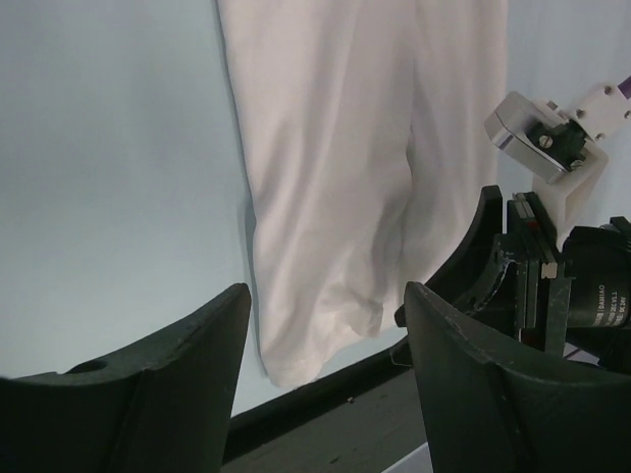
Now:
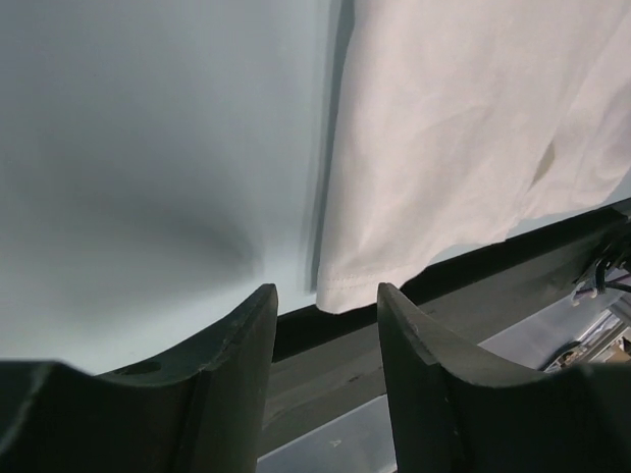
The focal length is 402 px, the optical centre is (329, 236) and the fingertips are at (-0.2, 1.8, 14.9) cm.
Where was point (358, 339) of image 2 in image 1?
[324, 423]
